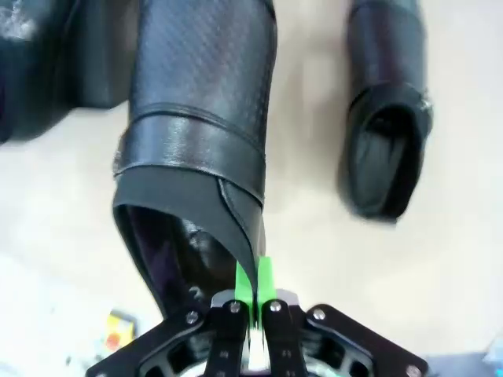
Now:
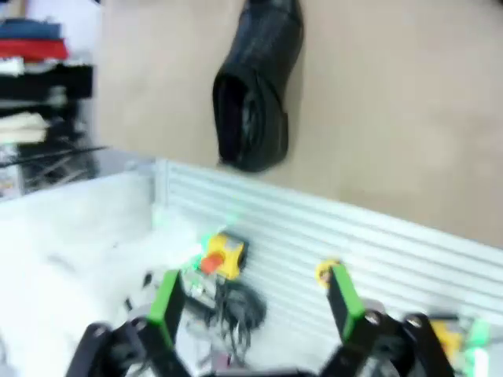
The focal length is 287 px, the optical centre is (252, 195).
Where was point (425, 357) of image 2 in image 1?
on the gripper
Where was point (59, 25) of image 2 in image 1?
out of view
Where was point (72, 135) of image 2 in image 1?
out of view
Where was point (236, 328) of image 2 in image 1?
out of view
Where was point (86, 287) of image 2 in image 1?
out of view
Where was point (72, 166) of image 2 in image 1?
out of view
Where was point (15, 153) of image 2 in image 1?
out of view
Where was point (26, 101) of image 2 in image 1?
out of view
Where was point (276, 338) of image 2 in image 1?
out of view
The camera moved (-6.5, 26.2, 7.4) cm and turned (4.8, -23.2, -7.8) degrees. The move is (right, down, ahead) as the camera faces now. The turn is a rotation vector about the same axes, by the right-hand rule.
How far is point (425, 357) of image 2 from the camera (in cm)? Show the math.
In image 1: it moves with the camera, so can't triangulate
Estimated depth ≈ 7.7 cm
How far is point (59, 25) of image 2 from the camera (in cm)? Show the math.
In image 1: out of view, so can't triangulate
Estimated depth ≈ 103.1 cm
